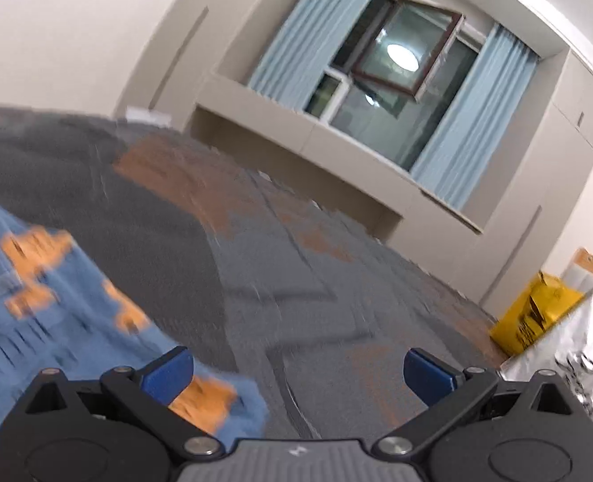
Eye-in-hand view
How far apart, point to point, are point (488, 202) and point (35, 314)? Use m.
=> ~2.098 m
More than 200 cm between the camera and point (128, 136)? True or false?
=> false
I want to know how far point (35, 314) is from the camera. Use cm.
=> 15.3 cm.
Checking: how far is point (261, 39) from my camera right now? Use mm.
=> Point (261, 39) sits about 1908 mm away.
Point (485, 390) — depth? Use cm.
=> Roughly 7.1 cm.
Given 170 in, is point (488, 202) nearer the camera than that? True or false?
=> true
